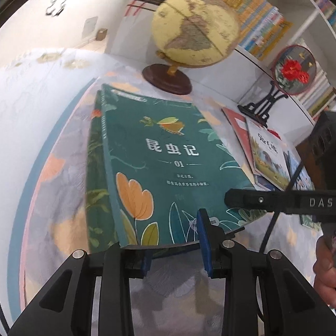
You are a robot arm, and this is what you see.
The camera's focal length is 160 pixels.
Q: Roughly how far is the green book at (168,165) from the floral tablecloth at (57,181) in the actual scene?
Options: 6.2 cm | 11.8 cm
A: 11.8 cm
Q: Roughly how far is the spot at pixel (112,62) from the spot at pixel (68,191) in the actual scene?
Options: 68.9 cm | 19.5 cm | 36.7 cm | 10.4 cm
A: 36.7 cm
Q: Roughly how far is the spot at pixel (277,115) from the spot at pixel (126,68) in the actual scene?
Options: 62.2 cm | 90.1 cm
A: 62.2 cm
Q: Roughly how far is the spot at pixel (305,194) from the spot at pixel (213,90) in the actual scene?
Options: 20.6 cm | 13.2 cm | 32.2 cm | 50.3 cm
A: 50.3 cm
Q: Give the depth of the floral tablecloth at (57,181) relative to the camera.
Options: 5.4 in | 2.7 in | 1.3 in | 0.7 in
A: 5.4 in
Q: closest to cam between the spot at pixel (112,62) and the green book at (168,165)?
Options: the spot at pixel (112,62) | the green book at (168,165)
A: the green book at (168,165)
